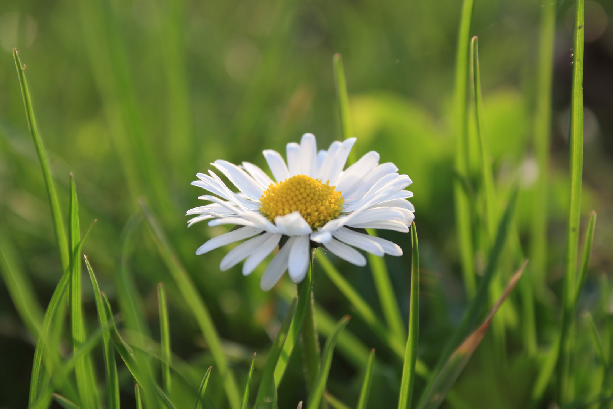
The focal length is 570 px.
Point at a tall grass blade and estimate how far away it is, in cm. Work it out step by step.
Location: (44, 166)
Edge pixels: (15, 48), (66, 267)
Apparent span = sqrt((66 - 15)^2 + (267 - 48)^2) = 225 px
Real span: about 2.4 cm
Depth = focal length * real span / apparent span = 570 * 2.4 / 225 = 6.1 cm
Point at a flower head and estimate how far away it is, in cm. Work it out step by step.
Location: (305, 207)
Edge pixels: (189, 222), (411, 196)
Apparent span = sqrt((411 - 189)^2 + (222 - 196)^2) = 224 px
Real span: about 2.2 cm
Depth = focal length * real span / apparent span = 570 * 2.2 / 224 = 5.6 cm
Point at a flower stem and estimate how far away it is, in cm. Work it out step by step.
Location: (310, 337)
Edge pixels: (310, 389), (314, 249)
Apparent span = sqrt((314 - 310)^2 + (389 - 249)^2) = 140 px
Real span: about 1.5 cm
Depth = focal length * real span / apparent span = 570 * 1.5 / 140 = 6.1 cm
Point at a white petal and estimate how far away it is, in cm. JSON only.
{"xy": [227, 238], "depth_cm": 5.3}
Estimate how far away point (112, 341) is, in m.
0.06
